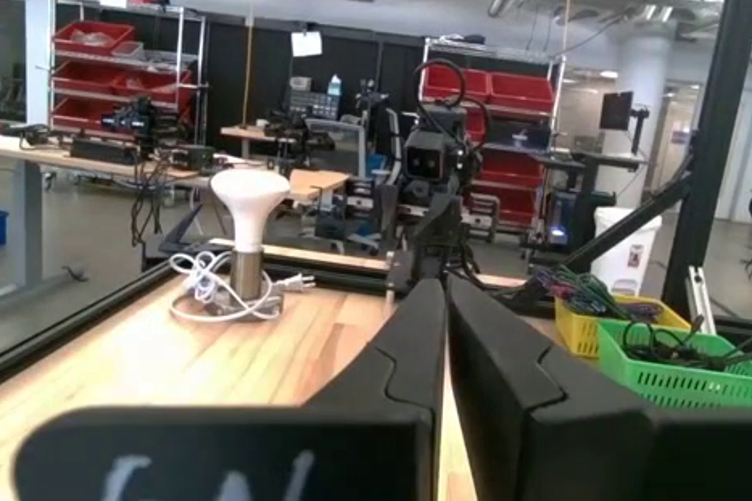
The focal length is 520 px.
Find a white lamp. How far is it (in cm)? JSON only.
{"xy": [252, 189], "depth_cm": 61.5}
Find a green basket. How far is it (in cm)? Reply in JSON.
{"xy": [677, 387], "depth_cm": 52.1}
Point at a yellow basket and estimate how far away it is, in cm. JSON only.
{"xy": [577, 326], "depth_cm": 63.8}
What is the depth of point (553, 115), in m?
4.40
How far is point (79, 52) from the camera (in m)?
4.52
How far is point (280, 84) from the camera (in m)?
4.71
